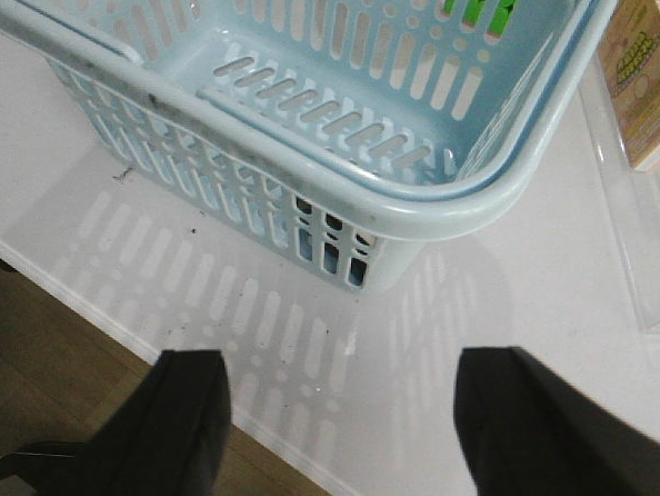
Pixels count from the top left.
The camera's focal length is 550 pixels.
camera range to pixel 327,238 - 12.6 inches
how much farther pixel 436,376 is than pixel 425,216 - 6.3 inches
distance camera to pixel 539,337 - 15.6 inches
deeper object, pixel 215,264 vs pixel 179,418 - pixel 215,264
